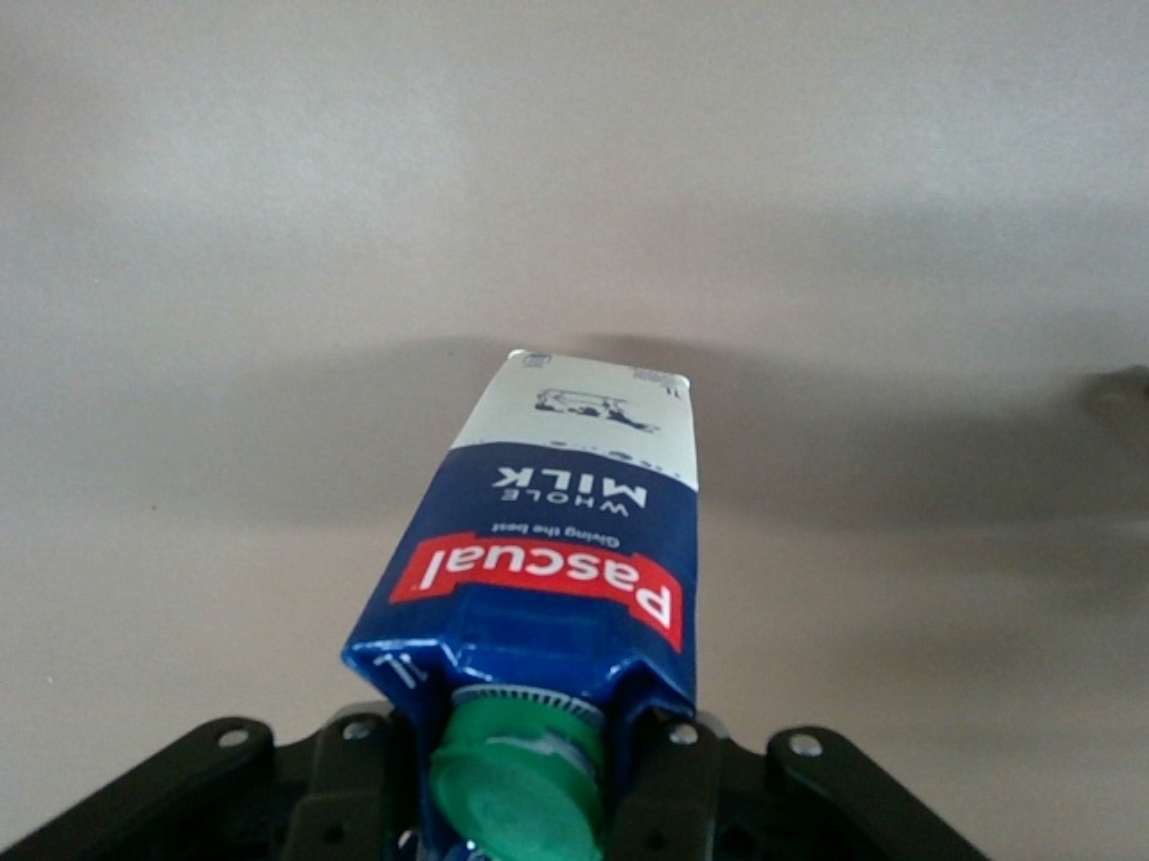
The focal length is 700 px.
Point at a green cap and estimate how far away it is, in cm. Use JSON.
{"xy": [517, 791], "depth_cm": 11.3}
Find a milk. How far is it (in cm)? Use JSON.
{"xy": [555, 537], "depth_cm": 14.6}
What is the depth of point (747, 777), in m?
0.111
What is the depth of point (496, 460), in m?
0.178
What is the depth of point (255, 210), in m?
0.343
